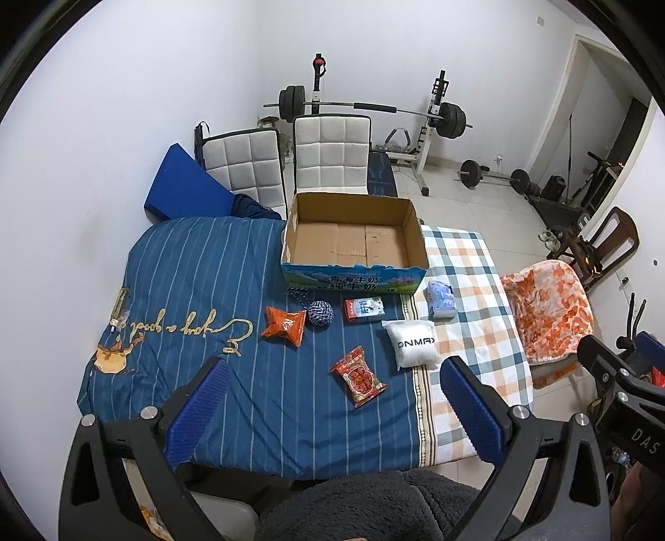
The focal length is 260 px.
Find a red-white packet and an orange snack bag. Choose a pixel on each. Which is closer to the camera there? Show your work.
Red-white packet: at (365, 309), depth: about 50.6 cm
Orange snack bag: at (284, 326), depth: about 45.9 cm
Comparison: 45.9 < 50.6
Closer: orange snack bag
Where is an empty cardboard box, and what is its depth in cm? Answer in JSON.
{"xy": [354, 236], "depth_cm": 63.6}
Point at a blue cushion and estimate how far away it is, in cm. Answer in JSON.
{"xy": [182, 189], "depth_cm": 75.6}
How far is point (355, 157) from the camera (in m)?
1.276
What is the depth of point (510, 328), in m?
0.500
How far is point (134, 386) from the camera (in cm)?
37.6
